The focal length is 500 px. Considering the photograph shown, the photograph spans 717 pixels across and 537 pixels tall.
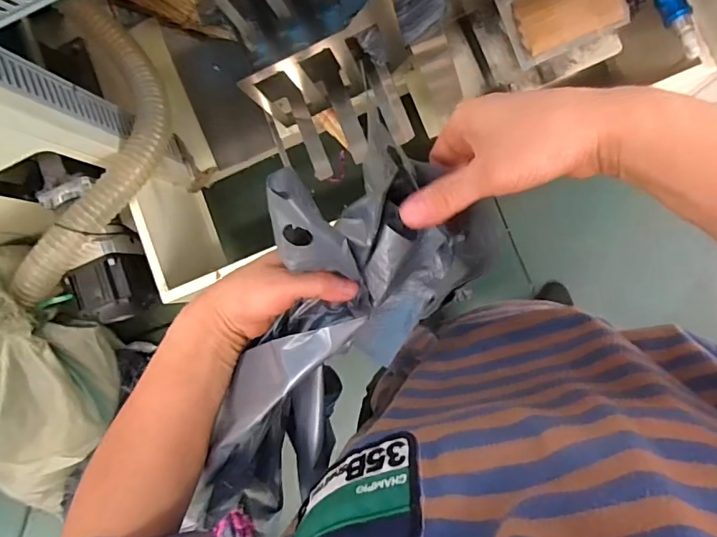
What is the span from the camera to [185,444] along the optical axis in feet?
1.168

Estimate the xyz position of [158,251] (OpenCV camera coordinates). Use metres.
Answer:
(-0.391, -0.033, 0.978)

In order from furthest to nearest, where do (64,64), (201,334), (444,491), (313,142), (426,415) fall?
1. (64,64)
2. (313,142)
3. (201,334)
4. (426,415)
5. (444,491)

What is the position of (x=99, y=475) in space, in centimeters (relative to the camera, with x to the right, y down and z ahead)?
(-17.2, 13.8, 33.3)

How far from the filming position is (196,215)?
1244 millimetres

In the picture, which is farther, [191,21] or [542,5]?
[191,21]

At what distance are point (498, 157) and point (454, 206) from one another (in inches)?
1.35

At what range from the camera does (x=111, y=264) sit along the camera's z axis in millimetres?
930

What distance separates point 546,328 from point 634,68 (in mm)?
931

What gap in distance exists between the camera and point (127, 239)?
3.227ft

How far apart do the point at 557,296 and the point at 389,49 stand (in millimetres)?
730

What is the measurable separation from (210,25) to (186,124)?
22.6 centimetres

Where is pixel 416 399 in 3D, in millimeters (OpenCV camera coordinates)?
(38, 87, 328)

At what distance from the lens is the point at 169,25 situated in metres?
1.144

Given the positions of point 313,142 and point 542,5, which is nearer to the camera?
point 542,5

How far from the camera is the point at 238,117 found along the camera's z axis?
123.6 cm

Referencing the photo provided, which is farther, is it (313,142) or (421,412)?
(313,142)

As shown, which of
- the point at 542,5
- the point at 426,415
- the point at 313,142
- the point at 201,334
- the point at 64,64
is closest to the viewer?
the point at 426,415

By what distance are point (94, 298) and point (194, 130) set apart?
1.514 ft

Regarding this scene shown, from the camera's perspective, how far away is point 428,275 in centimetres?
37.0

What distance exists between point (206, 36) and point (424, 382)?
3.552 feet

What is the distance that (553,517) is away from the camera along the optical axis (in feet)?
0.700

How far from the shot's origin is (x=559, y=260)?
1.192 metres
